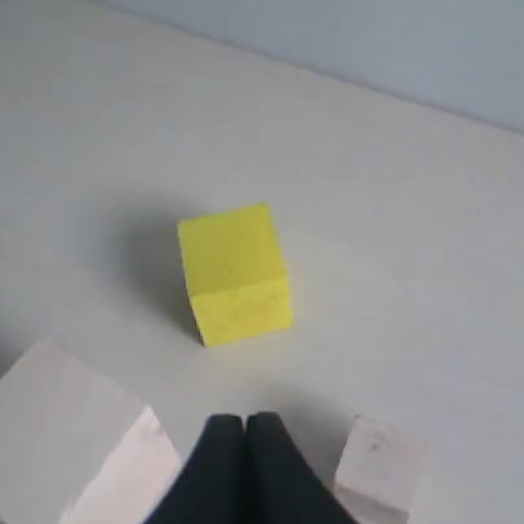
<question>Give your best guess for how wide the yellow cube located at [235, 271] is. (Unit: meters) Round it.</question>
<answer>0.06 m</answer>
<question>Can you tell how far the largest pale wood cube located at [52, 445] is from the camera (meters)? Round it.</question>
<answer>0.31 m</answer>
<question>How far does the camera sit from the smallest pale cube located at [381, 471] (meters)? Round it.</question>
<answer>0.33 m</answer>
